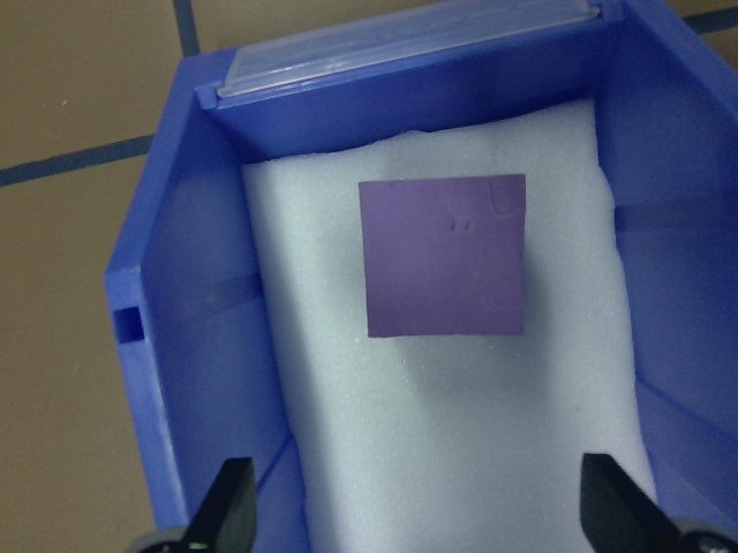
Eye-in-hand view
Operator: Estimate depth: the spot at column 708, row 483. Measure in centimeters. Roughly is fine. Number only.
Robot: 20
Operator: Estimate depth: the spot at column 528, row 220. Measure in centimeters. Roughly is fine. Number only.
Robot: 25
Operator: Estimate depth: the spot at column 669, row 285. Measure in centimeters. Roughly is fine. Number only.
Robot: 21
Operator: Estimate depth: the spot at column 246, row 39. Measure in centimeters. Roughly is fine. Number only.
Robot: 28
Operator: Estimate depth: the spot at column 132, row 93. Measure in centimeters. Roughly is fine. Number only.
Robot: 29
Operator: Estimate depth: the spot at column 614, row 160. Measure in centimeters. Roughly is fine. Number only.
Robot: 24
